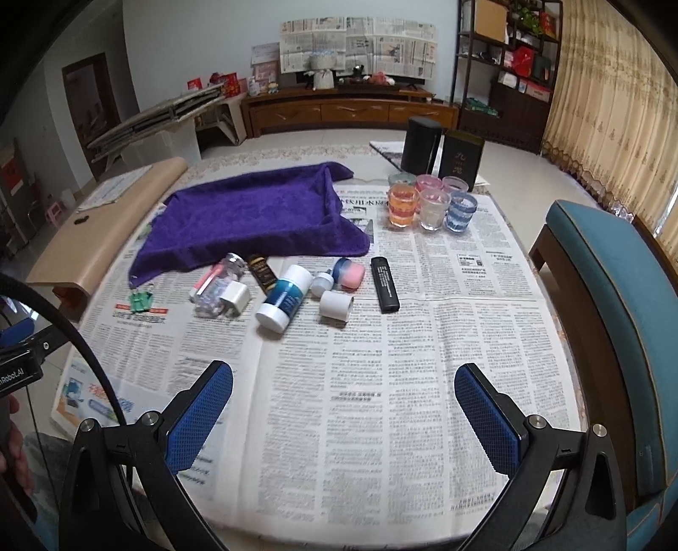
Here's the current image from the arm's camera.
<question>Of the surface at column 456, row 318 and the surface at column 401, row 73, which is a longer way from the camera?</question>
<answer>The surface at column 401, row 73</answer>
<question>I need to know which of the surface at column 515, row 187 and the surface at column 268, row 434 is farther from the camera.</question>
<answer>The surface at column 515, row 187</answer>
<question>How much distance separates the camera from the surface at column 213, row 226 in cm?</question>
<answer>Approximately 40.6 centimeters</answer>
<question>At what distance from the camera does the surface at column 137, row 312 appear in cm?</question>
<answer>Approximately 30.0 centimeters</answer>
<question>what is distance of the surface at column 415, row 182 to the camera
I need it in cm.</question>
<answer>Approximately 38.5 centimeters</answer>
<question>In the actual world, the surface at column 415, row 182 is how far from the surface at column 515, row 187 in cm?</question>
<answer>Approximately 153.6 centimeters</answer>
<question>How much is the distance from the surface at column 401, row 73 to the surface at column 137, row 312 in cm?</question>
<answer>Approximately 234.8 centimeters</answer>
